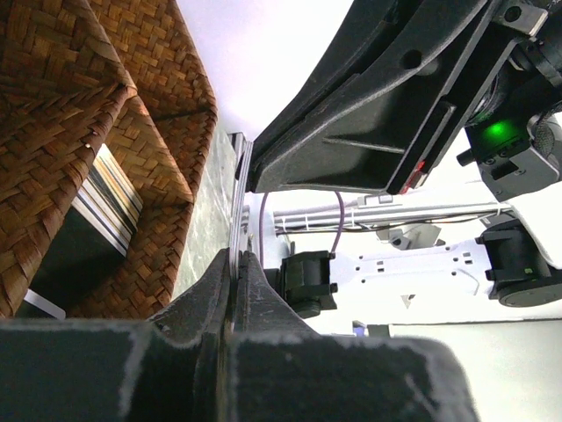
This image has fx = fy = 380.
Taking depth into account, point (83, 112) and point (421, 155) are 167 millimetres apart.
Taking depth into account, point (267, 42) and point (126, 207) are 389 millimetres apart.
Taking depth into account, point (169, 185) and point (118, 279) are 69 millimetres apart.
